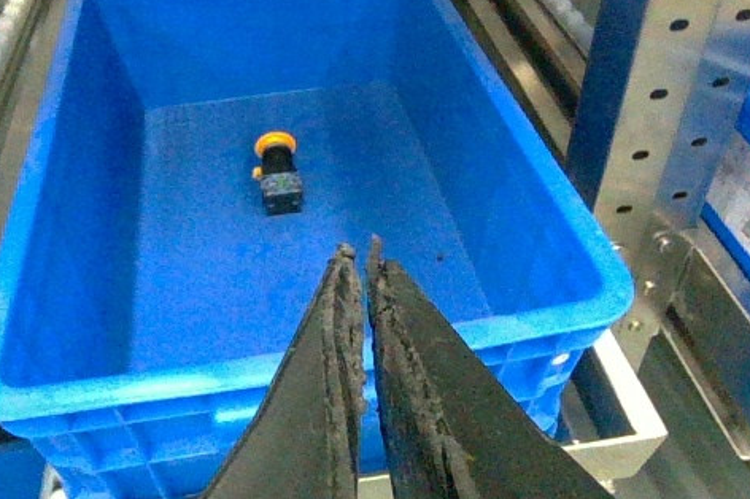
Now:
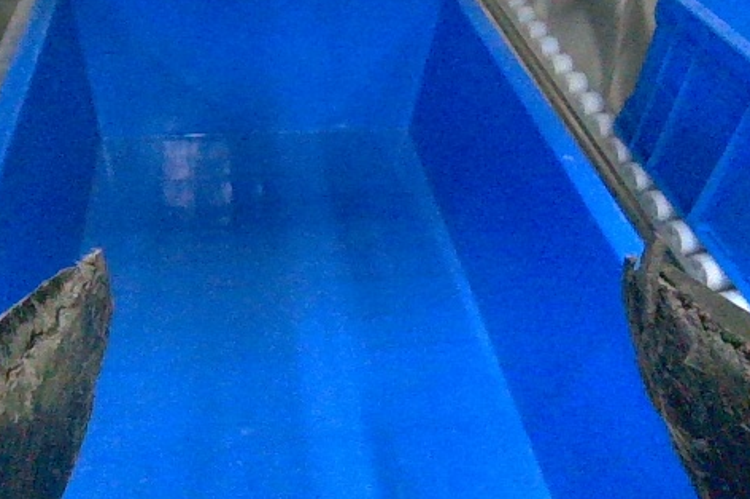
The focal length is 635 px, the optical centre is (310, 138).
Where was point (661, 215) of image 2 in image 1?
hidden
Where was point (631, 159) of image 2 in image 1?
hidden
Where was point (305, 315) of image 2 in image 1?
hidden
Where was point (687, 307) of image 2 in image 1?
on the gripper
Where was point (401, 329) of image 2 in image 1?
hidden
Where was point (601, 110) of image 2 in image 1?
hidden
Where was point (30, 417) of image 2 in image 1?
on the gripper
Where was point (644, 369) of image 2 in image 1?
on the gripper
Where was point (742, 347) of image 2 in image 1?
on the gripper
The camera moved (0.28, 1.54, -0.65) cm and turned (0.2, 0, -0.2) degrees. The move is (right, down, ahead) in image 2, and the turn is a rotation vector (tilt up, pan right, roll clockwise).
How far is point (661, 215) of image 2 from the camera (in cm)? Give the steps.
Match in image 1: hidden, so can't triangulate
Depth by eye ≈ 55.6 cm
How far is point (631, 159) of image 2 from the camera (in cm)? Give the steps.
Match in image 1: hidden, so can't triangulate
Depth by eye ≈ 61.7 cm
